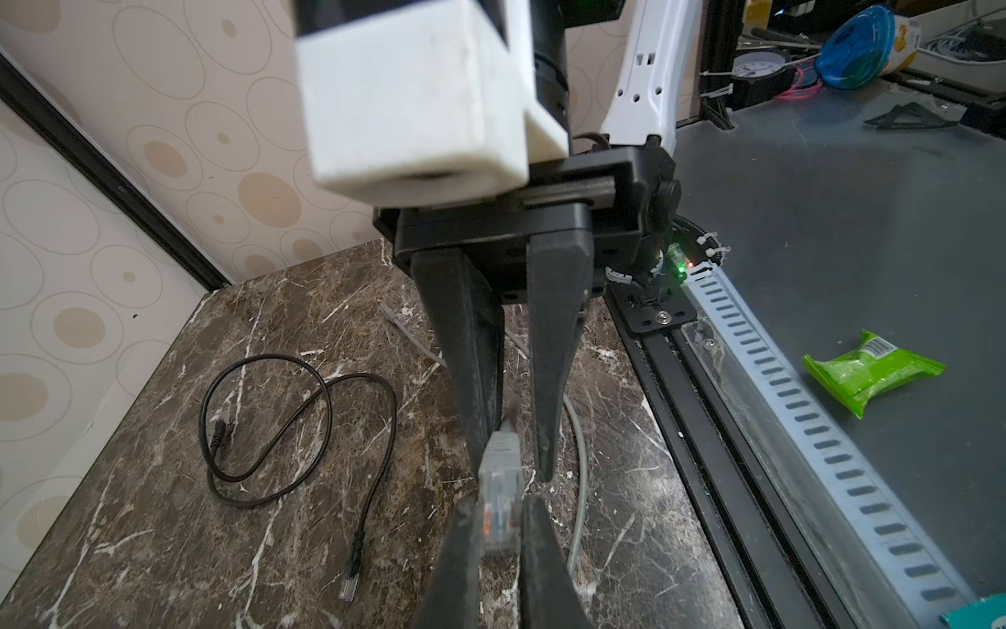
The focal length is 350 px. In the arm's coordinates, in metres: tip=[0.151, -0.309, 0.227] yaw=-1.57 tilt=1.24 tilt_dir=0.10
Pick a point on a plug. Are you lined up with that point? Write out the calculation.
Plug: at (498, 506)
Spot straight below the gripper: (494, 518)
Gap right in the picture ≈ 0.002 m
Gap up in the picture ≈ 0.001 m
Picture right, in the arm's axes = (cos(yaw), sin(yaw)) = (cos(-1.57), sin(-1.57)) = (0.001, -1.000)
Picture up, in the arm's axes = (-sin(yaw), cos(yaw)) = (1.000, 0.001)
Move = gap right × picture right + gap up × picture up = 0.002 × (0.001, -1.000) + 0.001 × (1.000, 0.001) = (0.001, -0.002) m
Target = tip + move = (0.151, -0.309) + (0.001, -0.002) = (0.152, -0.311) m
Length of the move = √(0.001² + (-0.002)²) = 0.002 m
Lined up (within 0.02 m)? 0.002 < 0.02, so yes
